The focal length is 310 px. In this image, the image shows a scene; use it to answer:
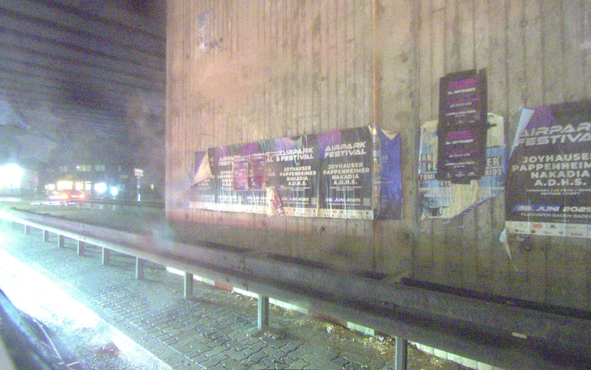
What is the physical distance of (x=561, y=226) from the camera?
195cm

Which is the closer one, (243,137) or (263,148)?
(263,148)

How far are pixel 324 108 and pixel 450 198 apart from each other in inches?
55.9

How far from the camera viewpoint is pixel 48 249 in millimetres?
6886

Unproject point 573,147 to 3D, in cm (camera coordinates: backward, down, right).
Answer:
(-192, -22, 177)

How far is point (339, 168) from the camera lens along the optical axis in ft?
9.78

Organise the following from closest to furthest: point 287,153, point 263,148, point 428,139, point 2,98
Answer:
point 428,139 → point 287,153 → point 263,148 → point 2,98

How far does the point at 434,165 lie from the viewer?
8.02ft

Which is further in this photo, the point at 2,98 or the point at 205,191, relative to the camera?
the point at 2,98

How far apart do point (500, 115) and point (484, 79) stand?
0.28 metres

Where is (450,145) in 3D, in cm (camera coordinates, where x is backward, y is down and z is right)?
(-236, -29, 122)

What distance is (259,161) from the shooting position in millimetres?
3686

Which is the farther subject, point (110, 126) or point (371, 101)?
point (110, 126)

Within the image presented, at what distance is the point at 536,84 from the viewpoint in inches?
80.9

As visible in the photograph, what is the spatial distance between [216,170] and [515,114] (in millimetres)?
3313

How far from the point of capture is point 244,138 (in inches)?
151

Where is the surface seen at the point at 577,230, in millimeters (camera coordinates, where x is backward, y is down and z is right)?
(-1897, 280, 1772)

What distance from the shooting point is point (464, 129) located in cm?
232

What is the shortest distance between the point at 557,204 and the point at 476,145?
1.99 feet

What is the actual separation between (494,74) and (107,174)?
6449 centimetres

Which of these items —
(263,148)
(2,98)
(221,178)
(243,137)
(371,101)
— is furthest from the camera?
(2,98)

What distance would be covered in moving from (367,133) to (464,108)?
77cm

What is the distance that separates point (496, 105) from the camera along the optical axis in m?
2.18
